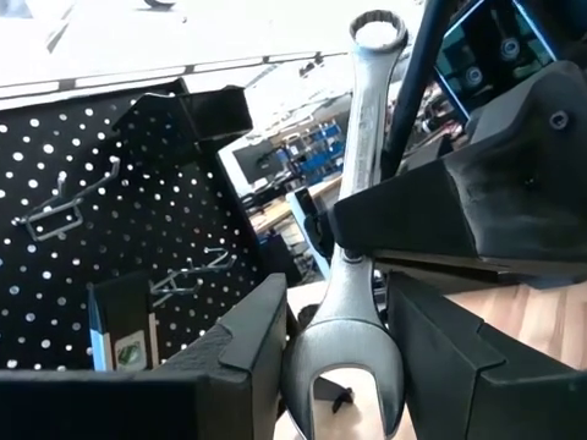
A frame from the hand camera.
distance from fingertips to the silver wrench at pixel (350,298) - 1.1cm.
